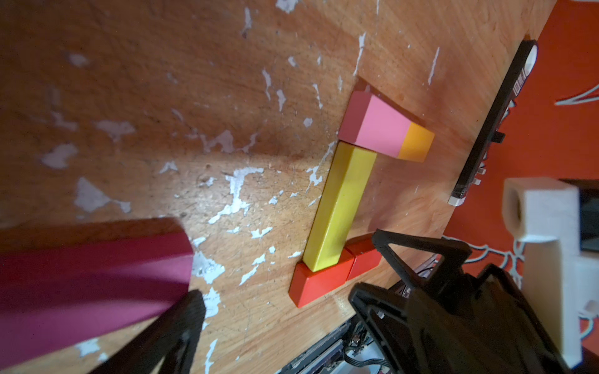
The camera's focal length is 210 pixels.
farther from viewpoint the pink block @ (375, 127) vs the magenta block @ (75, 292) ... the pink block
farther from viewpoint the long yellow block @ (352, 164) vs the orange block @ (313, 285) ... the orange block
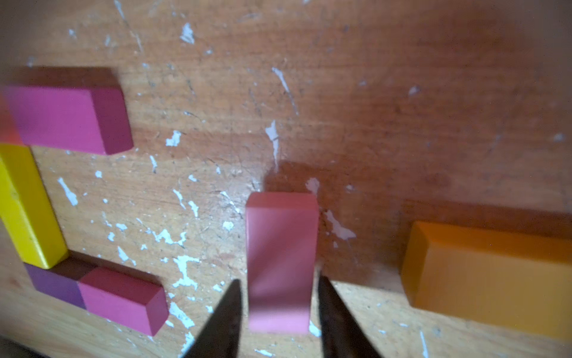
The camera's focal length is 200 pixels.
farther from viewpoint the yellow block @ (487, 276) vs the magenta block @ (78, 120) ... the magenta block
